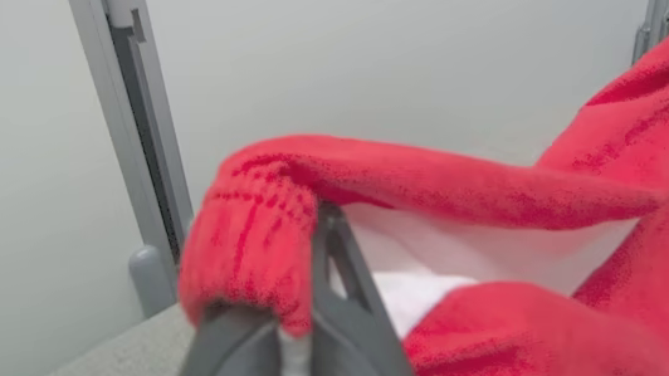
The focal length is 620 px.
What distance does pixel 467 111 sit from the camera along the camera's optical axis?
36.75 inches

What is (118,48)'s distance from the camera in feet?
1.96

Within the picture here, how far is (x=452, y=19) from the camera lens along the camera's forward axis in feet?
2.75

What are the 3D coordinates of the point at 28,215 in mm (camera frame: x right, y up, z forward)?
(-303, -28, 596)

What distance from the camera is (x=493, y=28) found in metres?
0.89

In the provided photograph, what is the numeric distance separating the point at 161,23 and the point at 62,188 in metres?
0.19

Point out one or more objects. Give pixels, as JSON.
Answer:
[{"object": "elastic waistband", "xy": [248, 234]}]

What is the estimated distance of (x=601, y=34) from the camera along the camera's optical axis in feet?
3.45

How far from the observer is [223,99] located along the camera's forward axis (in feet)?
2.25

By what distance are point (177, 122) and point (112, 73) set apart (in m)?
0.09

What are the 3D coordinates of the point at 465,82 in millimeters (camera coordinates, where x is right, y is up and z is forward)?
(192, 154, 905)

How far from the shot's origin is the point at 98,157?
0.62m

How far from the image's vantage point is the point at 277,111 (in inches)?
28.89
